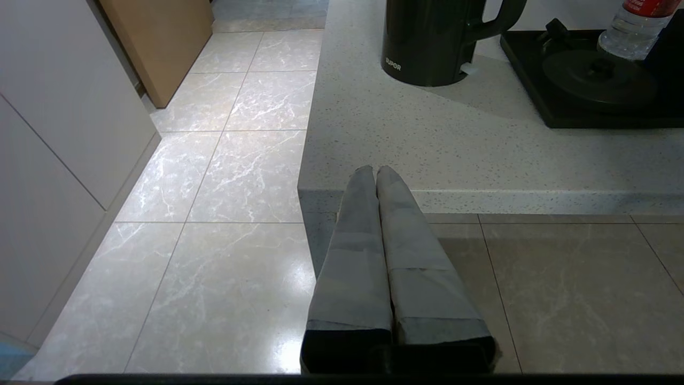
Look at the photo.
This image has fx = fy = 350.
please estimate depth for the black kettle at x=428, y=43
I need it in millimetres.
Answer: about 463 mm
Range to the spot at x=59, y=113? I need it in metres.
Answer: about 1.207 m
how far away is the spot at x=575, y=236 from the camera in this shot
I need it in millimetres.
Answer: about 1364 mm
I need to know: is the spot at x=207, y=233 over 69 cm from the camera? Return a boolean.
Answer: true
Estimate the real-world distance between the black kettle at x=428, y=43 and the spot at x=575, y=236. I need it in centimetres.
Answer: about 126.4 cm
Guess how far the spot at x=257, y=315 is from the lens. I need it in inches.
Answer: about 46.3 in
